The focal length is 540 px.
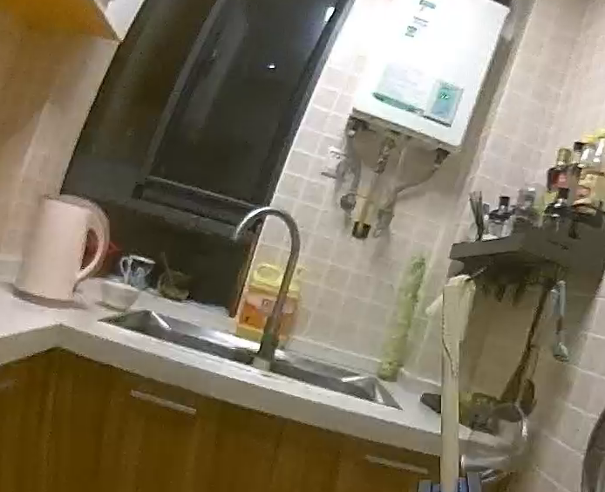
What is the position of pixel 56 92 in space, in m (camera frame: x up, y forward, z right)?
(0.468, 1.404, -0.733)

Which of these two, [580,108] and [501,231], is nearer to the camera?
[501,231]

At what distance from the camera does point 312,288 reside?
1624mm

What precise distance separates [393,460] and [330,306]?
2.148 feet

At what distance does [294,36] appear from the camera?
1.716m

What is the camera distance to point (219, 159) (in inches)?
66.44

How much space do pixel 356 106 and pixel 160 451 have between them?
1043 mm

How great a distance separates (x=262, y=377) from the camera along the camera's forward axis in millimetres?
1093

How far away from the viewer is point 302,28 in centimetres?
171.7

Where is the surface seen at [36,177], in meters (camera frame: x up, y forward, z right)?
(0.236, 1.452, -0.801)

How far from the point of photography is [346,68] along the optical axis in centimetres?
165.6

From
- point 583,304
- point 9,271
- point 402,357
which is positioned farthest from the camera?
point 402,357

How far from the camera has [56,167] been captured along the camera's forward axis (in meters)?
1.559

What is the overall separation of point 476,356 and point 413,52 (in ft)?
3.002

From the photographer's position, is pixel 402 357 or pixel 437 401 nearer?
pixel 437 401

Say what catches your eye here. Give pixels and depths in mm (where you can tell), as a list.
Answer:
- pale wooden chopstick [450,395]
- sink tap [295,257]
- spice shelf [531,242]: 969 mm

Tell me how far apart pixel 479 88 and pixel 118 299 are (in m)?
1.185

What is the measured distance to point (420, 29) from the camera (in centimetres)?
153.7
